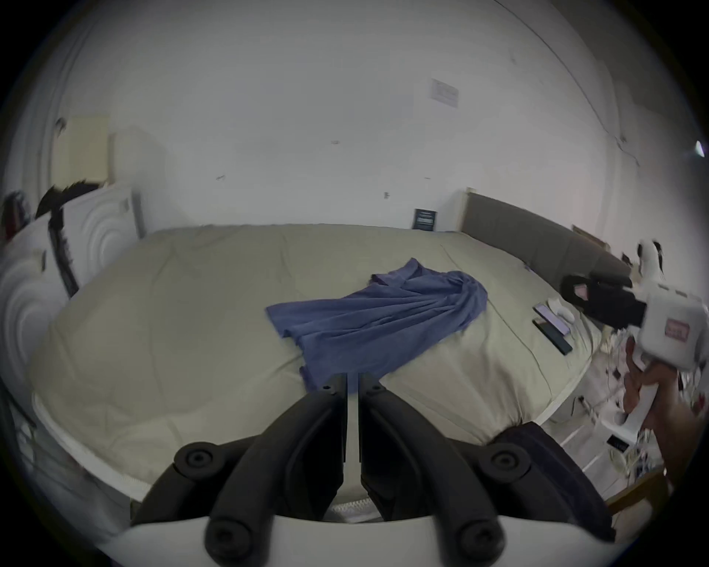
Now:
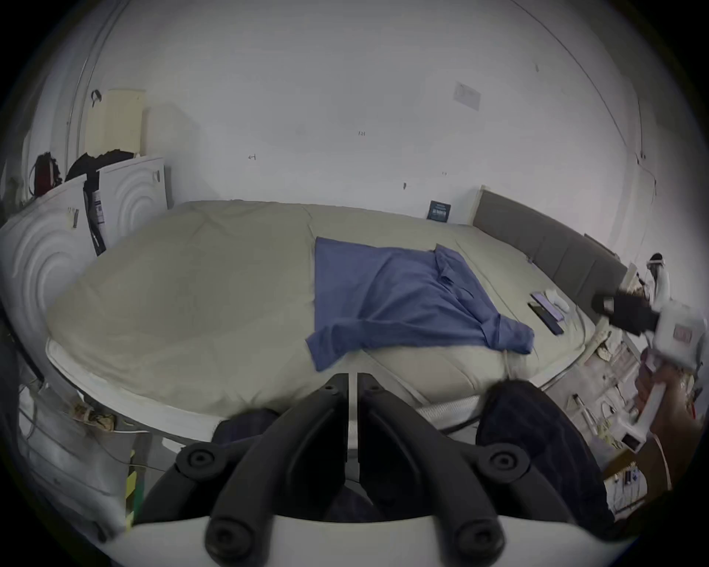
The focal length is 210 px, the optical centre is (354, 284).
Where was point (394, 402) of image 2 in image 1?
on the gripper
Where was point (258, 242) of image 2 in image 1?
[225, 279]
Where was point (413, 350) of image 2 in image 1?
hidden
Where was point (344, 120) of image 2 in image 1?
[317, 129]
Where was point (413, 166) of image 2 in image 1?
[394, 174]
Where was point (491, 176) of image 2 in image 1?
[476, 177]
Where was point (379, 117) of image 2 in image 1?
[355, 123]
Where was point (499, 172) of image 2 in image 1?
[483, 173]
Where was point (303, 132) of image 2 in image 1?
[274, 145]
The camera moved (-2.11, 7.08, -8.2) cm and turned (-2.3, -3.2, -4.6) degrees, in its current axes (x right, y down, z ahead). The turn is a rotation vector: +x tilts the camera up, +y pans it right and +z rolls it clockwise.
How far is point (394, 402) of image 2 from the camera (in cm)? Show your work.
Same point in image 1: it moves with the camera, so can't triangulate
Depth by eye ~ 7.5 cm
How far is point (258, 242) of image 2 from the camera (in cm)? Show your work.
Same point in image 1: (225, 279)
Lens distortion: too large to triangulate
Depth by eye ~ 60.7 cm
